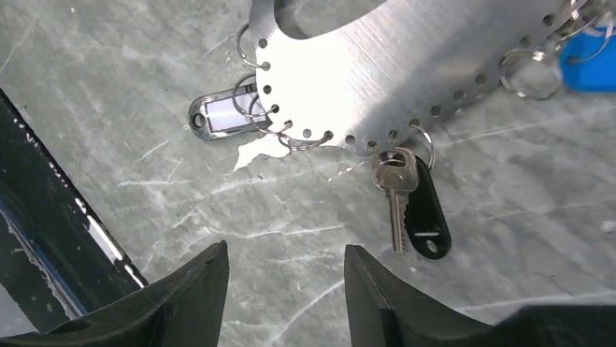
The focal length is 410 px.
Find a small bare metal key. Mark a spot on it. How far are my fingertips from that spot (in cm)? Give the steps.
Where the fingertips would meet: pixel (287, 253), depth ≈ 14.9 cm
Small bare metal key: pixel (395, 176), depth ≈ 17.6 cm
Ahead = object depth − fingertip depth = 17.6 − 14.9 = 2.7 cm
Right of the fingertips ≈ 4.6 cm
Down from the fingertips ≈ -3.0 cm
Distance = √(ahead² + right² + down²) = √(2.7² + 4.6² + (-3.0)²) = 6.1 cm
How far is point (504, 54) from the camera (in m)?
0.155
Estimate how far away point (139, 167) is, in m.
0.233
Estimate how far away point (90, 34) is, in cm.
21.9
